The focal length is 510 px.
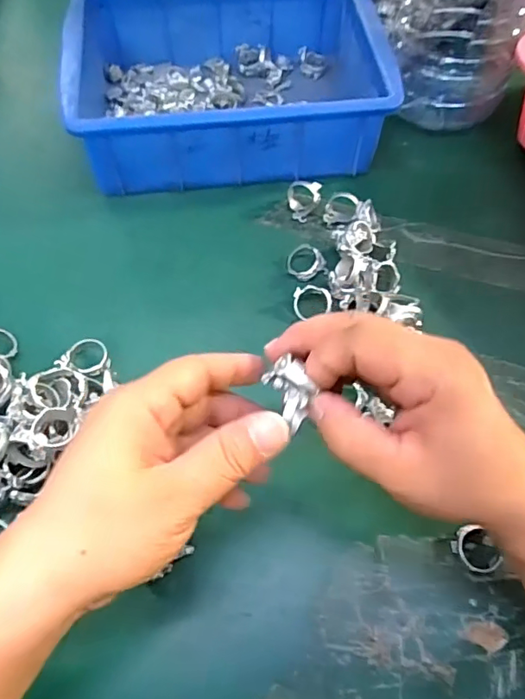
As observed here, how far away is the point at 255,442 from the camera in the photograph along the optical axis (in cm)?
19.8

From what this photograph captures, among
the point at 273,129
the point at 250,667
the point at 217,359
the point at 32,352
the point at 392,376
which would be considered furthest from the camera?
the point at 273,129

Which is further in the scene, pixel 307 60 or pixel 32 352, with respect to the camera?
pixel 307 60

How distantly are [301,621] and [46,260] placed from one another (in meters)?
0.303

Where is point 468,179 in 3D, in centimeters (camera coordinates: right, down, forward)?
(17.3, -14.3, 43.1)

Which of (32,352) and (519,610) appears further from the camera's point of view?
(32,352)

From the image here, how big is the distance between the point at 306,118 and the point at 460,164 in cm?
15.3

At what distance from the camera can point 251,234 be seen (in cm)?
39.7

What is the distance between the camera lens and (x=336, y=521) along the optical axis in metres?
0.293

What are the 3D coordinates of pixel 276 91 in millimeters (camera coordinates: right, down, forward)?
(13, -233, 463)

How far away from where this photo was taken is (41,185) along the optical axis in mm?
425

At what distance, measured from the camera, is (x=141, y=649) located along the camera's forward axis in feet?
0.874

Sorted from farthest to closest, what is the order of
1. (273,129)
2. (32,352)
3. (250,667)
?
(273,129) → (32,352) → (250,667)

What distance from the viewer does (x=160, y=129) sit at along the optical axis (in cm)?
36.4

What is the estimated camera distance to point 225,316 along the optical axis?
37.0 cm

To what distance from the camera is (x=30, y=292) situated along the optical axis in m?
0.373

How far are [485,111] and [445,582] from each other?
383mm

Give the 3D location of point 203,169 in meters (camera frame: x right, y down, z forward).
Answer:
(-0.046, -0.141, 0.401)

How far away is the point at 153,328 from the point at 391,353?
20.4cm

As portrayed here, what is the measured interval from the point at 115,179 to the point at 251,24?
7.94 inches

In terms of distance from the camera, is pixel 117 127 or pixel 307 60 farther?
pixel 307 60

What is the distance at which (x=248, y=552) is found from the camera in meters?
0.283
